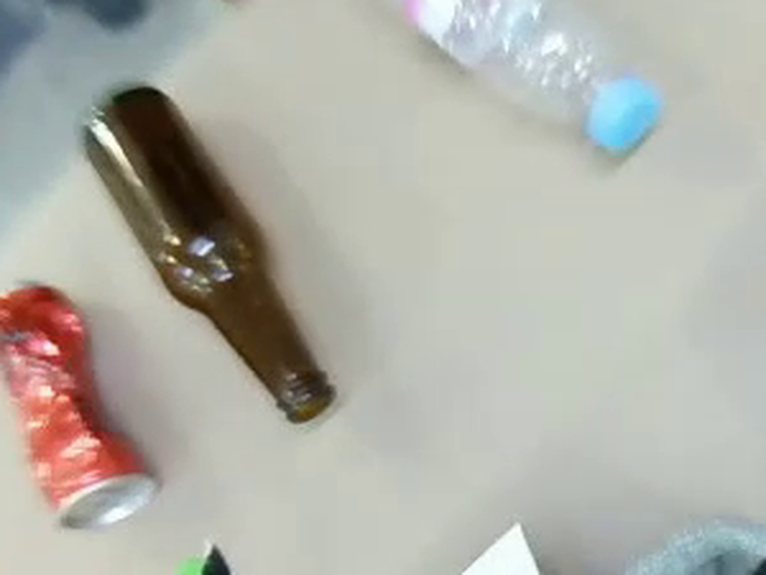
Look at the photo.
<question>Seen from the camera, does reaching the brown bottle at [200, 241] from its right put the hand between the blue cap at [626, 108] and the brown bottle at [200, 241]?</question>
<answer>Yes.</answer>
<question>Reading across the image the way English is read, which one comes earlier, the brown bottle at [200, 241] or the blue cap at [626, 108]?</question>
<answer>The brown bottle.</answer>
